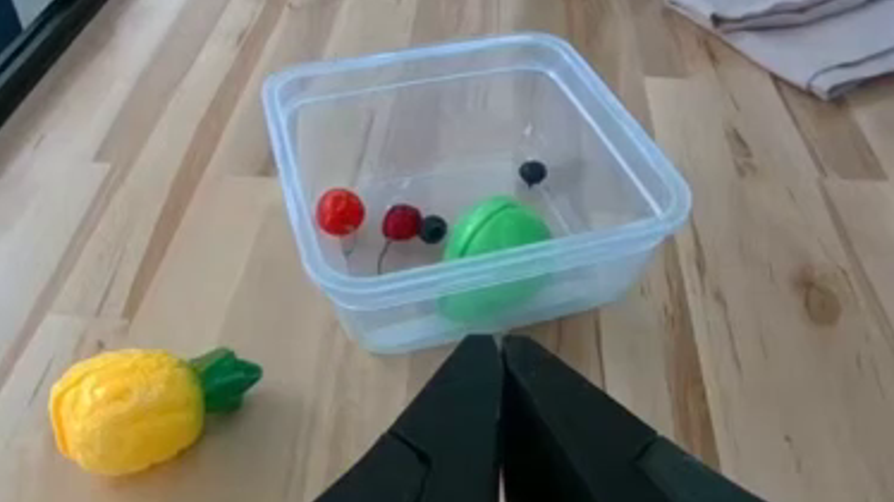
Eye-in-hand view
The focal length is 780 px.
Measured along the approach axis, the fingertips are short of the yellow toy pineapple by 6.1 inches.
To face the yellow toy pineapple head-on, the hand should translate 4.9 inches to the left and 3.9 inches down.
